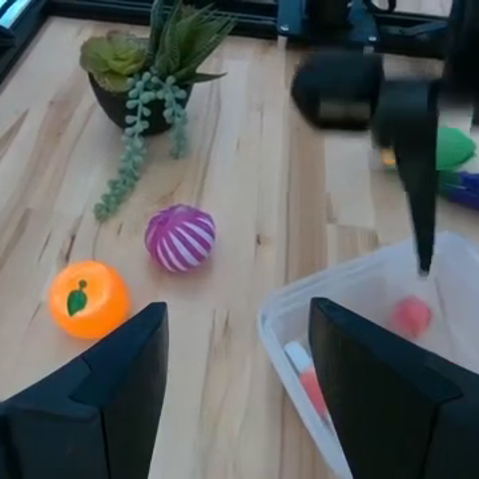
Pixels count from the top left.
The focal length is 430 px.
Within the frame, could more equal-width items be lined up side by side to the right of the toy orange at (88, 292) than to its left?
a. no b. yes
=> b. yes
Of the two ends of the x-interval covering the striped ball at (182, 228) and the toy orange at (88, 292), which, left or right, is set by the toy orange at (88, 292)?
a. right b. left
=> b. left
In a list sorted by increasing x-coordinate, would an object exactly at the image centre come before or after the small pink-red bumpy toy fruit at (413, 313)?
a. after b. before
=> b. before
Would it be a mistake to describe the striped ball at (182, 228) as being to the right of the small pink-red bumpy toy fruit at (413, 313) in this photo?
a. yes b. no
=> a. yes
